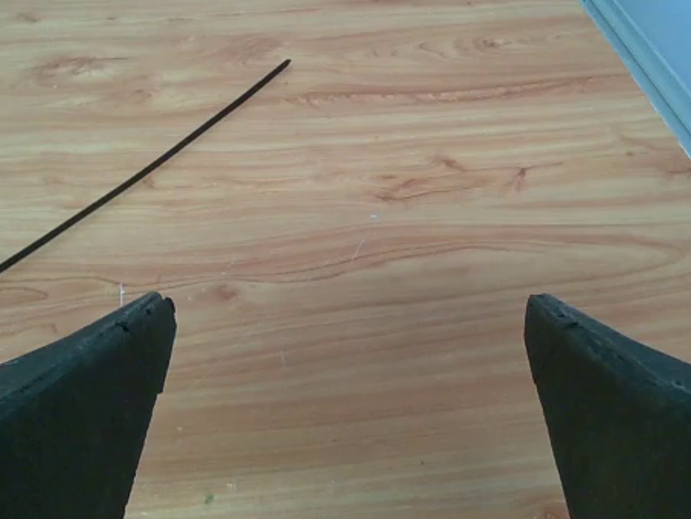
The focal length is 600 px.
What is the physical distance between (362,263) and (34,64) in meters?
0.26

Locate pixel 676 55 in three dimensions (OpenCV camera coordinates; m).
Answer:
(0.248, -0.153, 0.432)

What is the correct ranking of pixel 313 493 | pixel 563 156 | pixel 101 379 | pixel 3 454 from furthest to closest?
pixel 563 156, pixel 313 493, pixel 101 379, pixel 3 454

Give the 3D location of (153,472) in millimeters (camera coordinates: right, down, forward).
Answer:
(-71, 78, 222)

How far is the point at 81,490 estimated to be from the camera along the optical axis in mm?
104

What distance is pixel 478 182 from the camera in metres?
0.32

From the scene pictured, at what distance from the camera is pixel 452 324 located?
26.3 cm

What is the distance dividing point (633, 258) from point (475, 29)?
0.673ft

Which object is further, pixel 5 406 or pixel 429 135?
pixel 429 135

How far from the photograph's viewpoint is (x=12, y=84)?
0.36m

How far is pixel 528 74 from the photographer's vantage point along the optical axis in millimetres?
375

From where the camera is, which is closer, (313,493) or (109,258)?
(313,493)

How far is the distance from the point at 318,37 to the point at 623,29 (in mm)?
250

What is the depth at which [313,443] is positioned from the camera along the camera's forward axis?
230mm

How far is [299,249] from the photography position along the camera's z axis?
28.6 centimetres

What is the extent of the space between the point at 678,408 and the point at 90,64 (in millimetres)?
386

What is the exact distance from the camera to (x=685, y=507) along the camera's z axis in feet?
0.26

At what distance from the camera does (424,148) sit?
33.1 centimetres

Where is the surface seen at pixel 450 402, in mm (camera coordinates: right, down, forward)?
(42, 57, 241)

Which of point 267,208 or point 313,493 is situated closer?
point 313,493

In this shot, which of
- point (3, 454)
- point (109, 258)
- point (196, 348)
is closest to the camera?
point (3, 454)

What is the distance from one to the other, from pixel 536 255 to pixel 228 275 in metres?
0.15

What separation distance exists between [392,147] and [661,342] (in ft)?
0.55
